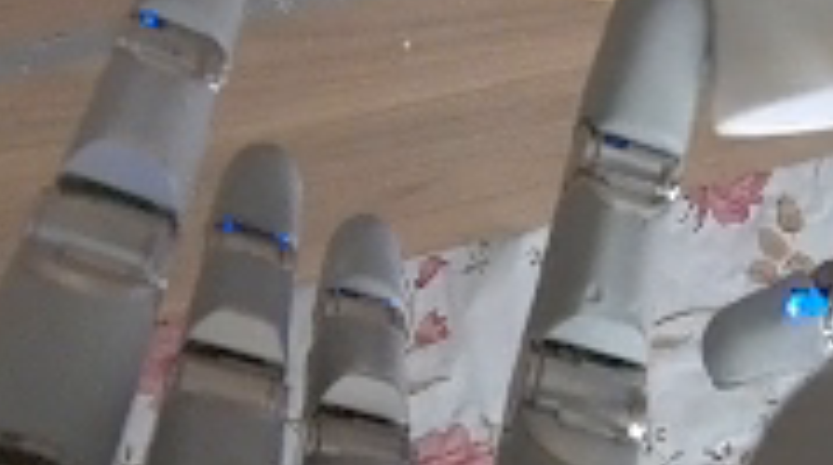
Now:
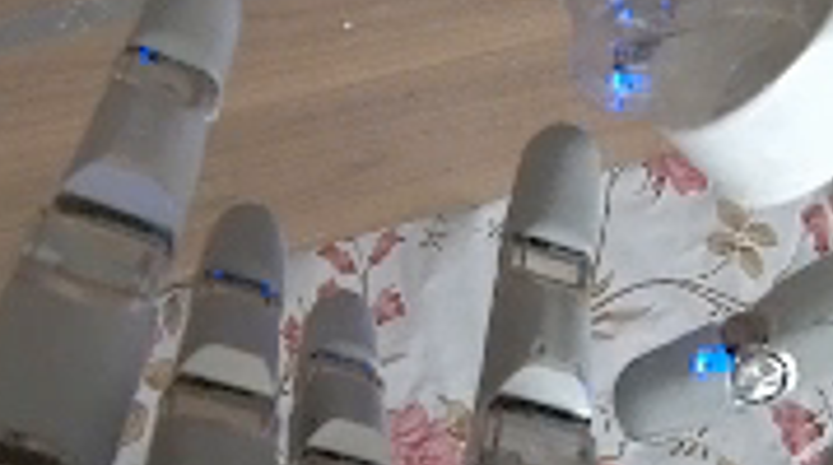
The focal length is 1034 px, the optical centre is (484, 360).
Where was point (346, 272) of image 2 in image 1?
[392, 292]
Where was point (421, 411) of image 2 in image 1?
[462, 432]
